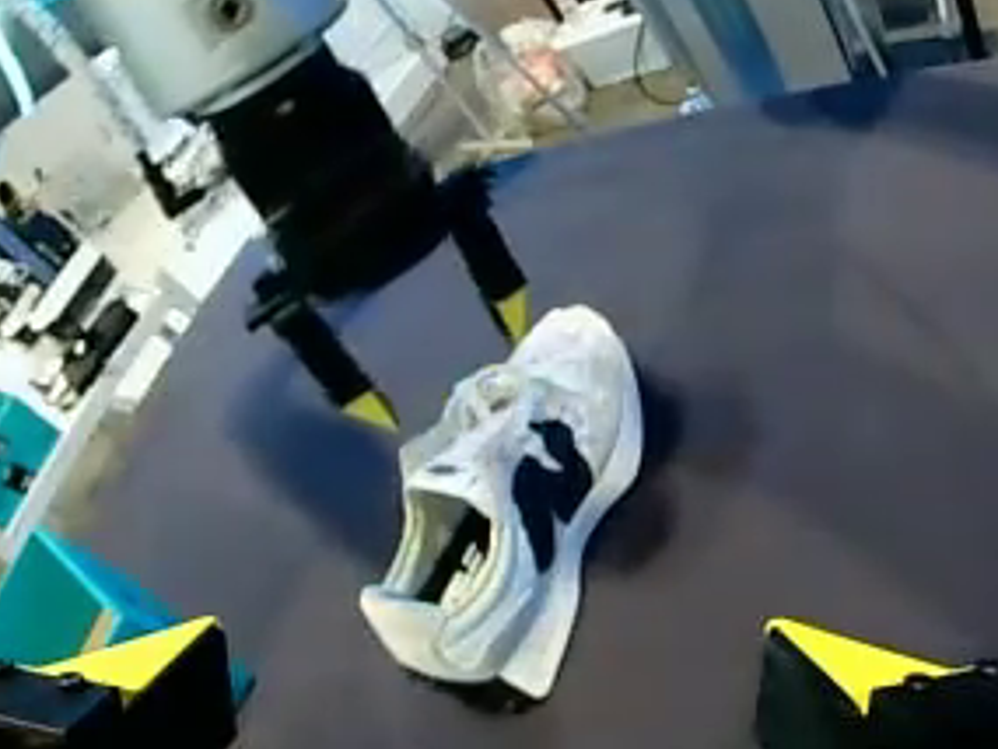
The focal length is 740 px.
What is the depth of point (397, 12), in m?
3.161
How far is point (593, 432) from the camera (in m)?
0.479
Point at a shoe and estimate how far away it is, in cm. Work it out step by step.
Pixel: (530, 456)
Endpoints: (405, 452), (593, 527)
Span in pixels = sqrt((593 - 405)^2 + (527 - 452)^2) = 202 px
Physical span ≈ 13.0 cm
Depth = focal length * physical span / span in pixels = 740 * 13.0 / 202 = 47.6 cm
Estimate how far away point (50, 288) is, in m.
4.396
